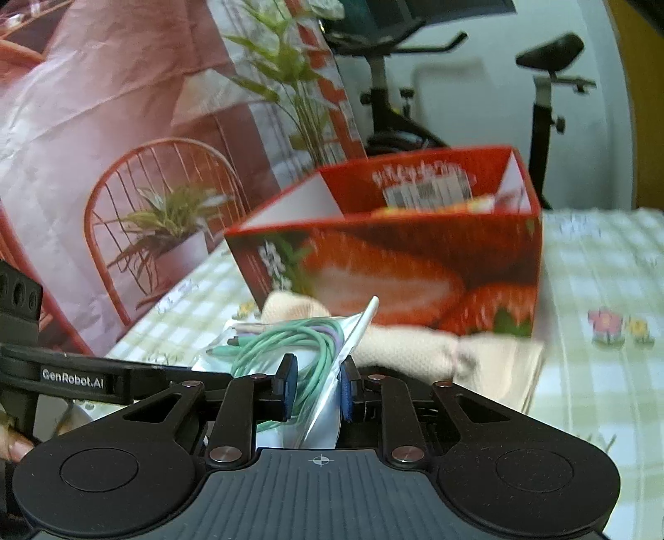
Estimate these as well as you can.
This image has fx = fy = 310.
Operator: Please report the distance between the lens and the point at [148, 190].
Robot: Approximately 58.7 centimeters.
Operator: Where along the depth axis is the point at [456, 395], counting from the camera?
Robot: Roughly 8.0 centimeters from the viewpoint.
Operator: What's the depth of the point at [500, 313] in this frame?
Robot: Looks like 21.3 centimeters.
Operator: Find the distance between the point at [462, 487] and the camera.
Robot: The depth is 4.2 centimeters.
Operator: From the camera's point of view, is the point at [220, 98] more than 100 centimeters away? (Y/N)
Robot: N
